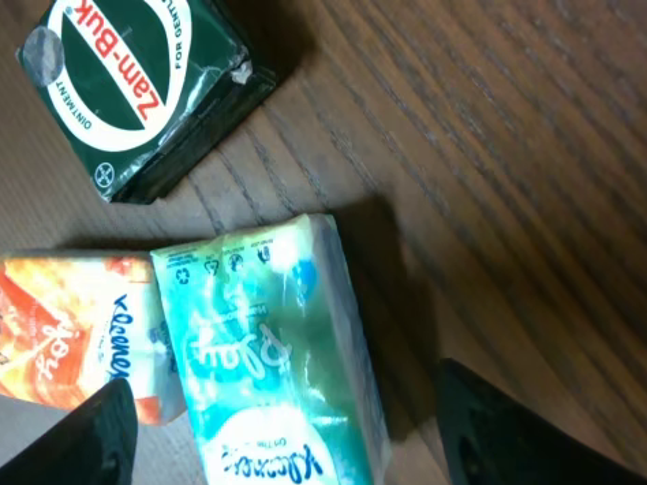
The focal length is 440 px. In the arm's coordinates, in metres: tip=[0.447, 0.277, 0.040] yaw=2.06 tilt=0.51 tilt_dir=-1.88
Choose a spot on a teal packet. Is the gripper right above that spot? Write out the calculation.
Teal packet: at (255, 284)
Where the gripper would land: (300, 375)
Offset right in the image ≈ -0.012 m
Offset up in the image ≈ 0.024 m
Image right, in the arm's axes = (cos(yaw), sin(yaw)) = (cos(2.06), sin(2.06)) = (-0.470, 0.883)
Image up, in the arm's axes = (-sin(yaw), cos(yaw)) = (-0.883, -0.470)
Move = offset right × image right + offset up × image up = -0.012 × (-0.470, 0.883) + 0.024 × (-0.883, -0.470) = (-0.016, -0.022) m
New position = tip + move = (0.447, 0.277) + (-0.016, -0.022) = (0.431, 0.255) m
Length of the move = √((-0.016)² + (-0.022)²) = 0.027 m
Lined up (within 0.02 m)? 0.027 ≥ 0.02, so no
